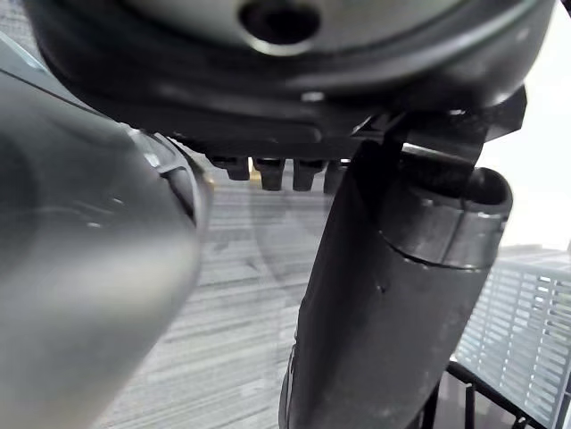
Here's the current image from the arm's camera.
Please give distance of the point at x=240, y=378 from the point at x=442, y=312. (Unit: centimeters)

~93.5 cm

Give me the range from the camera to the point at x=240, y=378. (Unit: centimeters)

~84.2 cm

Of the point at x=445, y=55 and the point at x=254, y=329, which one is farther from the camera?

the point at x=254, y=329

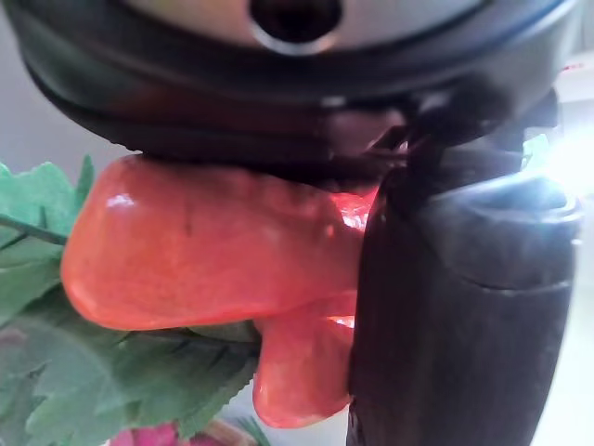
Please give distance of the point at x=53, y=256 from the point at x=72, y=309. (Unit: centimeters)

~1.6 cm

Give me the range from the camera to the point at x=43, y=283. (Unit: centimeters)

~7.5 cm

